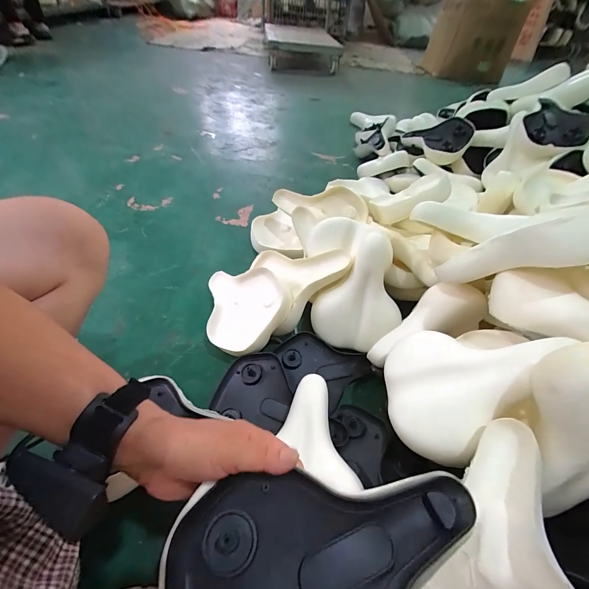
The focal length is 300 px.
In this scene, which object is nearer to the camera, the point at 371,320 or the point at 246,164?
the point at 371,320

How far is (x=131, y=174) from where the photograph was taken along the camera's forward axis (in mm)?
1260

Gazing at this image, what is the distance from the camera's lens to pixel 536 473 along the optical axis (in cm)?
32.8

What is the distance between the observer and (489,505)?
339mm

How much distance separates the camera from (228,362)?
0.649 m

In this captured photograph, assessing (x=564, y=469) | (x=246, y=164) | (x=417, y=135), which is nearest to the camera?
(x=564, y=469)

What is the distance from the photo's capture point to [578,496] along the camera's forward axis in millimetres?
346

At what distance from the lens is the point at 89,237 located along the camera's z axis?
38.2 centimetres

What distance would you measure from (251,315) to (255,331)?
4.9 centimetres

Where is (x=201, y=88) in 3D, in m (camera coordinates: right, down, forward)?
(-0.641, -1.418, 2.101)

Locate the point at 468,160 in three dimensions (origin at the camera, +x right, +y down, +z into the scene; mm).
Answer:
(655, -503, 1145)

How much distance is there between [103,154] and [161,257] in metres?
0.833

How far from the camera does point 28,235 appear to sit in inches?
13.39

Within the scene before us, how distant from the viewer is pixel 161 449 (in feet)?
0.764

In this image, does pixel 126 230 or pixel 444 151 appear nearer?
pixel 126 230

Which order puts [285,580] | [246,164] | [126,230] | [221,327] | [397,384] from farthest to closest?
[246,164] → [126,230] → [221,327] → [397,384] → [285,580]

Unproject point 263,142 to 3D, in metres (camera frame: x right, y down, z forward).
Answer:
(-0.150, -0.744, 1.492)

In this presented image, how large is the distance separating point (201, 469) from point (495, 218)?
619mm

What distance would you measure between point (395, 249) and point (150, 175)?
3.524 ft

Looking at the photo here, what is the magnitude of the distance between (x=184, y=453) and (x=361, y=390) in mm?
447

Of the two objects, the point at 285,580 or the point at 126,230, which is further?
the point at 126,230

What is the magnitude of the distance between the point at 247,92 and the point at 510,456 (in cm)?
248.2

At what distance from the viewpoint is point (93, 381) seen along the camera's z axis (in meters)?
0.245
